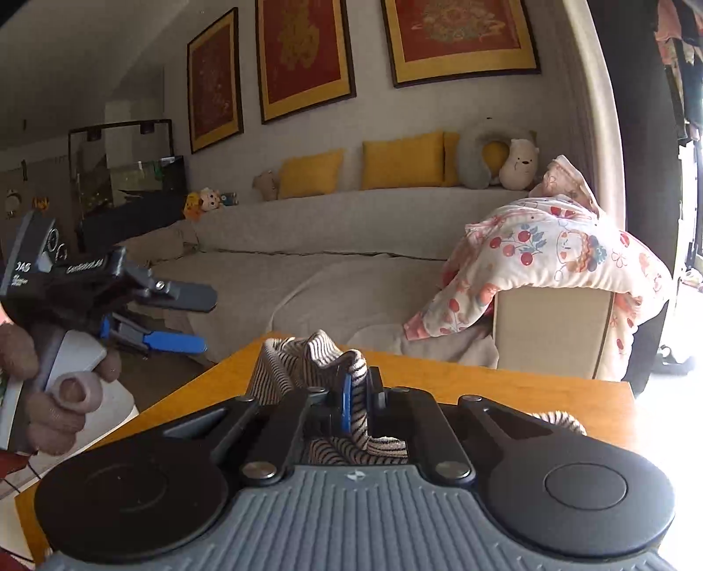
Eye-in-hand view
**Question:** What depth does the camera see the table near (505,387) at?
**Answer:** Looks like 368 mm.

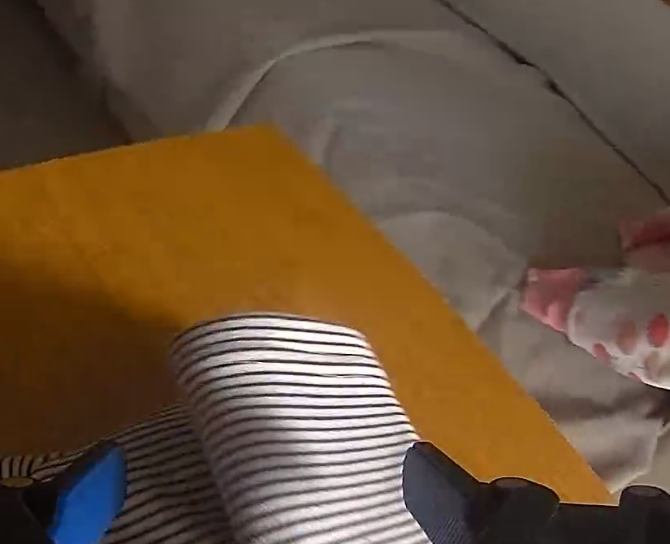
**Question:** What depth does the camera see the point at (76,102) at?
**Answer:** Looks like 1165 mm.

